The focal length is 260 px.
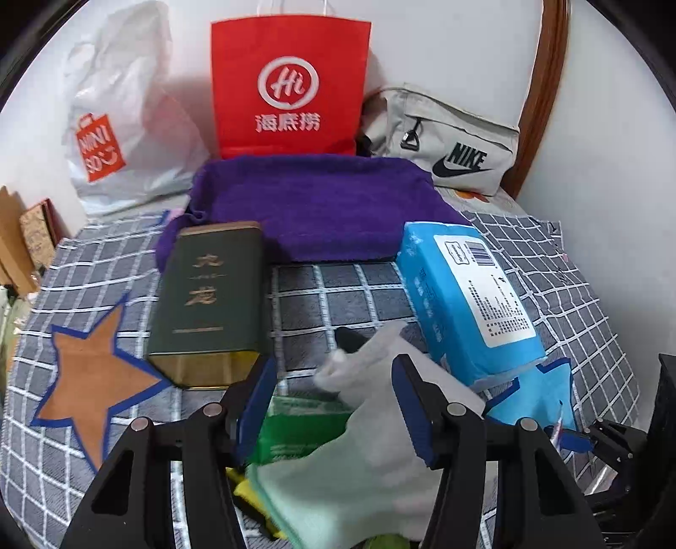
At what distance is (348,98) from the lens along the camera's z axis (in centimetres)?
30.7

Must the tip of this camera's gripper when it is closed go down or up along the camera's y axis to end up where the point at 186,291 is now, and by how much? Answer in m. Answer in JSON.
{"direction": "up", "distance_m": 0.036}

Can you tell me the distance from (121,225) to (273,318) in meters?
0.29

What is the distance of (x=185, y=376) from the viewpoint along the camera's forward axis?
15.1 cm

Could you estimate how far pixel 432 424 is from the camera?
7.0 cm

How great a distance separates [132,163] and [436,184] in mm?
499

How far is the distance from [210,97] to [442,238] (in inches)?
17.94

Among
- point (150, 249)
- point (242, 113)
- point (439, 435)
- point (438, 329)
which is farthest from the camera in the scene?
point (242, 113)

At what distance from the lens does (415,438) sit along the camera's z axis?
76 mm

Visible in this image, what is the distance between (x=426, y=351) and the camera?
0.21 meters

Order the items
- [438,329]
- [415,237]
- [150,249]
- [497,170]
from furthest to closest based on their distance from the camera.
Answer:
1. [497,170]
2. [150,249]
3. [415,237]
4. [438,329]

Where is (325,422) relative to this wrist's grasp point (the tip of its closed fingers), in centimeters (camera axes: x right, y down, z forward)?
(-0.4, 4.1, 0.9)

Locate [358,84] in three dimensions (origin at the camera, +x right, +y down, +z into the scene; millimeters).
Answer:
(36, -309, 291)

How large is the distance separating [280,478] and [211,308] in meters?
0.10

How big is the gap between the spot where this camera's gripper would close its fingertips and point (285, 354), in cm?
7.8

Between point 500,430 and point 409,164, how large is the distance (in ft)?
1.36

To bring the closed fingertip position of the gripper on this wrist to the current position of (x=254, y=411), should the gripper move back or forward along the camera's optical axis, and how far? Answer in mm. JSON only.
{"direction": "back", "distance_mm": 49}

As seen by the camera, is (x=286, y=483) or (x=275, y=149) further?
(x=275, y=149)

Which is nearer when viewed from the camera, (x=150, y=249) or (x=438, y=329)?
(x=438, y=329)

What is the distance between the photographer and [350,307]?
0.23 m

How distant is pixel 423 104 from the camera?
12.98 inches

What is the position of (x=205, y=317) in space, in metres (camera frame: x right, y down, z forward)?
(-0.076, 0.014, 0.141)

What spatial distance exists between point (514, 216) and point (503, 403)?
0.40 metres

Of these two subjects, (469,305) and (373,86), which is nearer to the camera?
(469,305)

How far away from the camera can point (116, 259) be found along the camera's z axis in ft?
0.78

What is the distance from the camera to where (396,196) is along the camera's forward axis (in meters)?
0.36

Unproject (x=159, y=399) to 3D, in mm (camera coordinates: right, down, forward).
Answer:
(-135, 82, 156)
